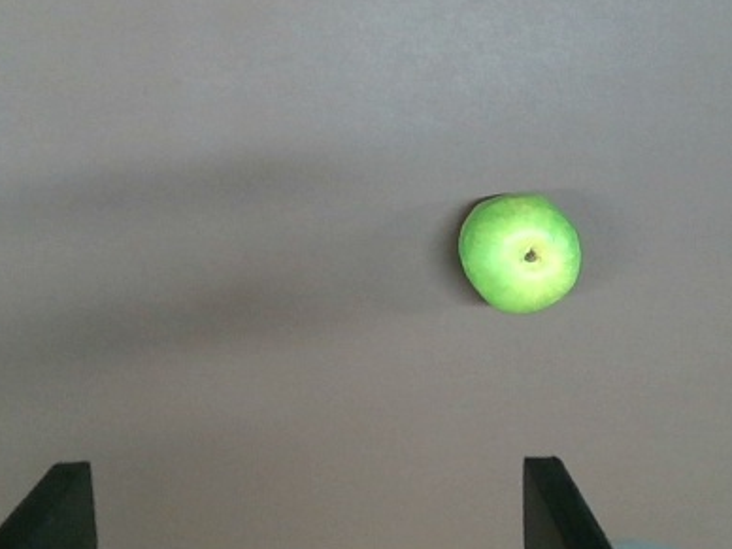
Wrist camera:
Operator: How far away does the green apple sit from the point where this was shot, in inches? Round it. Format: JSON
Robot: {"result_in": 18}
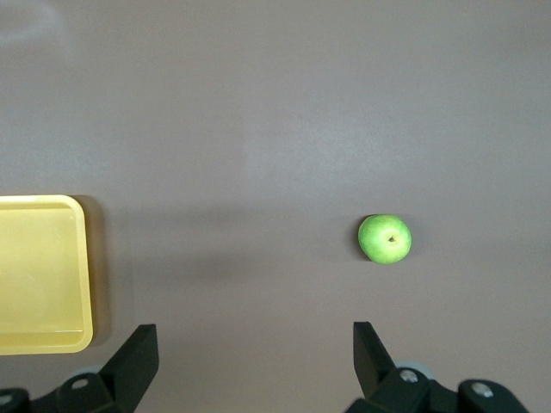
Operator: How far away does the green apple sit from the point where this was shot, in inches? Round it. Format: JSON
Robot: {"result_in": 20}
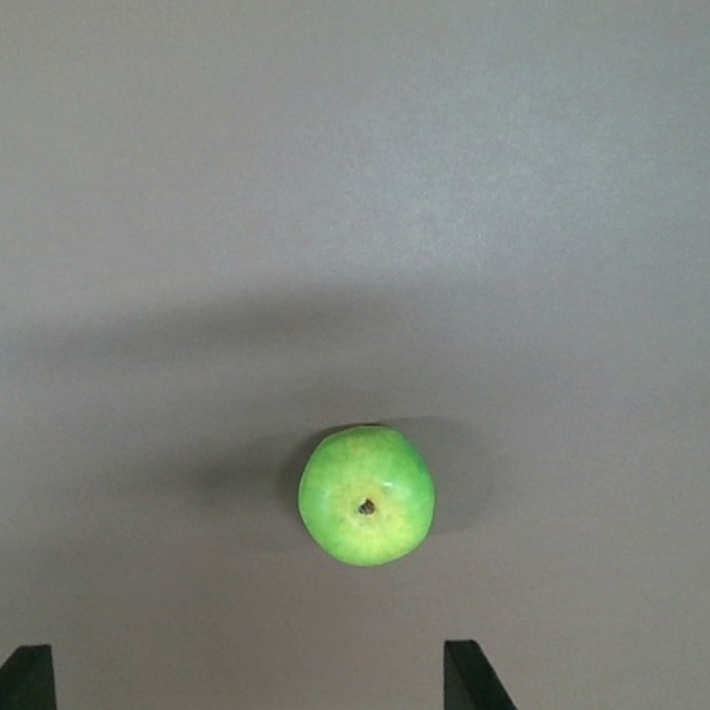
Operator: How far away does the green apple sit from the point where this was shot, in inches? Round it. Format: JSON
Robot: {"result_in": 14}
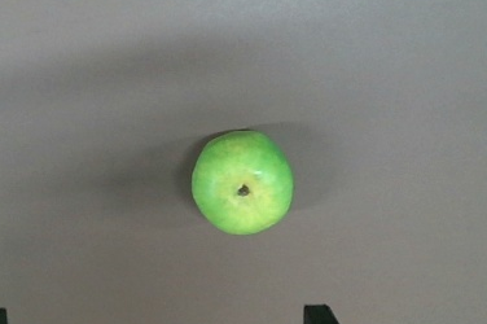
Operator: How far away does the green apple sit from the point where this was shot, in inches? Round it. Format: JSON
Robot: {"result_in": 14}
